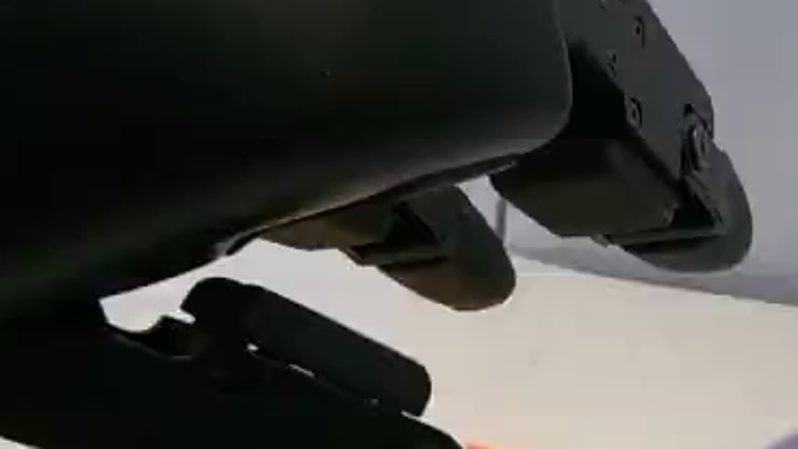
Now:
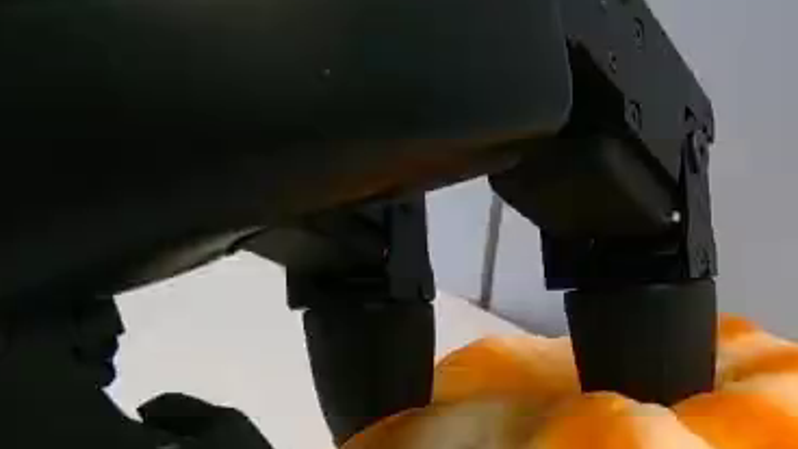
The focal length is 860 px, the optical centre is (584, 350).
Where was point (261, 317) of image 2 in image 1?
[315, 270]
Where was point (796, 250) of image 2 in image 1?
[747, 164]
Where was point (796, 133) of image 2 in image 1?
[738, 68]
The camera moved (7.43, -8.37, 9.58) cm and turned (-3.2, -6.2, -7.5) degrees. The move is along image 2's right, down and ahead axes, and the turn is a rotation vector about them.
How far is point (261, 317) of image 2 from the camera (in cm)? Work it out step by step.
Same point in image 1: (315, 270)
Lens distortion: small
With the camera's turn undone = (315, 270) rotated by (3.2, 6.2, 7.5) degrees = (428, 196)
Disparity in x = 428 - 261 = 167 px
Pixels from centre = 428 - 584 = -156 px
Depth = (focal length * move right - pixels from centre * move ahead) / disparity = (860 * 7.43 - (-156) * 9.58) / 167 = (6389.8 - (-1494.48)) / 167 = 7884.28 / 167 = 47.2 cm
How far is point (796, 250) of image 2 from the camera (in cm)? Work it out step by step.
Same point in image 1: (747, 164)
Lens distortion: small
With the camera's turn undone = (747, 164) rotated by (3.2, 6.2, 7.5) degrees = (876, 137)
Disparity in y = 137 - 250 = -113 px
Pixels from centre = 137 - 350 = -213 px
Depth = (focal length * move down - pixels from centre * move ahead) / disparity = (860 * (-8.37) - (-213) * 9.58) / (-113) = (-7198.2 - (-2040.54)) / (-113) = -5157.66 / (-113) = 45.6 cm
